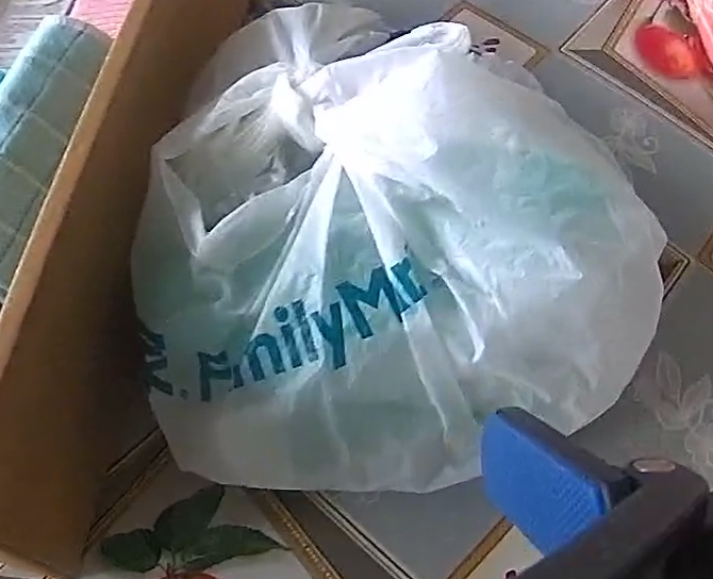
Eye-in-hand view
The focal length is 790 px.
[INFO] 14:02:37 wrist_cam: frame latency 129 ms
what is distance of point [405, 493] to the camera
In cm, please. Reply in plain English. Roughly 31.7 centimetres from the viewpoint.
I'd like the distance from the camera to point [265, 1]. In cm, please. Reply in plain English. That's 46.6 centimetres.
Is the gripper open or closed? Can't tell; only one finger is visible
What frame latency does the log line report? 129 ms
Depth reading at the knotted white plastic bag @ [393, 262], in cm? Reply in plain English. 27.1 centimetres.
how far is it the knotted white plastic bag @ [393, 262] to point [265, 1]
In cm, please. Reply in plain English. It comes to 26.6 centimetres.
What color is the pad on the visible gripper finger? Blue
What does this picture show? A knotted white plastic bag with teal lettering sits on a patterned surface beside a brown cardboard-like edge, with part of a black and blue gripper at the lower right.
